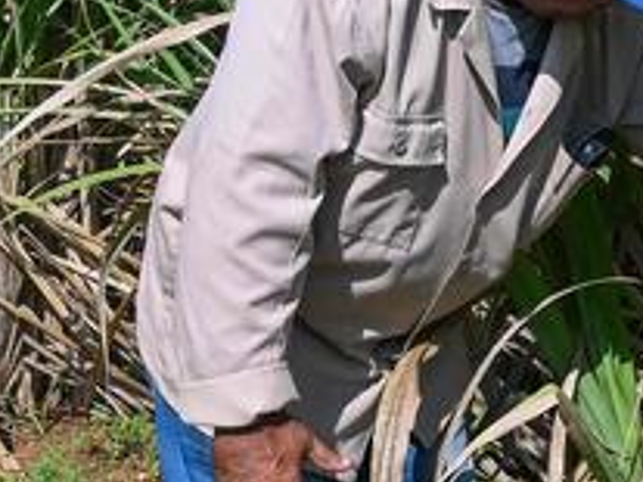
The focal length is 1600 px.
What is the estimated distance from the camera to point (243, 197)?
165cm

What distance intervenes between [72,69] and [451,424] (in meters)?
1.95

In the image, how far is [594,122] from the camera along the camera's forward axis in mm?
1796

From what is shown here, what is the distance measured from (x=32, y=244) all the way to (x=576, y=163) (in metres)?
1.94

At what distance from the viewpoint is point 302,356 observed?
188 centimetres

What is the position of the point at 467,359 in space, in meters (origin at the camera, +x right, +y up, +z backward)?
(0.19, -0.15, -2.07)

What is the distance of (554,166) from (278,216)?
347mm

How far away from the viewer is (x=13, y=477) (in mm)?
3532

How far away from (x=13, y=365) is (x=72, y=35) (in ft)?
2.72

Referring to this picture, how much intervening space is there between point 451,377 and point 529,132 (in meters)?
0.39

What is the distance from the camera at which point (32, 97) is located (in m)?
3.48

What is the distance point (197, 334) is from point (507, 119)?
43 centimetres

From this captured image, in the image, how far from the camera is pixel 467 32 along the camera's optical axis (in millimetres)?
1706

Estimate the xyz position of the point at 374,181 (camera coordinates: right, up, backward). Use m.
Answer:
(0.06, 0.06, -1.73)

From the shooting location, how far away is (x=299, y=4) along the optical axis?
5.33 feet

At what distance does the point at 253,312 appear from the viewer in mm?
1690

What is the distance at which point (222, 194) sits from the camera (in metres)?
1.66

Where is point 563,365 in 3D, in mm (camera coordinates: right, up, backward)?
(297, -152, -1952)
